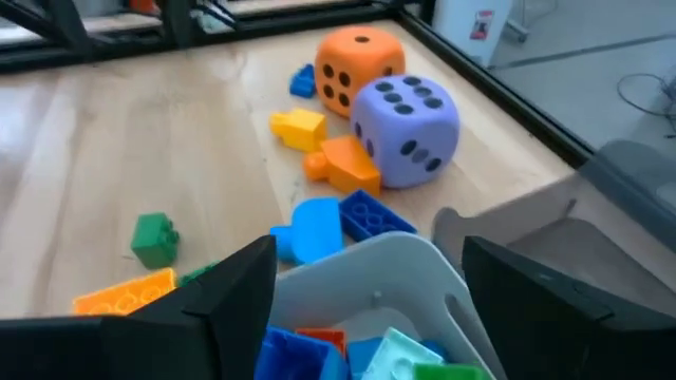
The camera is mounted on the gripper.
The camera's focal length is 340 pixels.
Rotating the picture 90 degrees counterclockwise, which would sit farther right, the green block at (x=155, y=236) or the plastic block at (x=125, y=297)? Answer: the plastic block
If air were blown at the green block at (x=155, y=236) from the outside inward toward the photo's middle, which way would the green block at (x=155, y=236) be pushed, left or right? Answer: right
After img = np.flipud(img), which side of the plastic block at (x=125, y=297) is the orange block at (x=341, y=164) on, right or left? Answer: right
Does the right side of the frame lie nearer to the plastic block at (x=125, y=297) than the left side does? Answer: no
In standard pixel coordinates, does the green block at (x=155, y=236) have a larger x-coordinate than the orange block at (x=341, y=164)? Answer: no
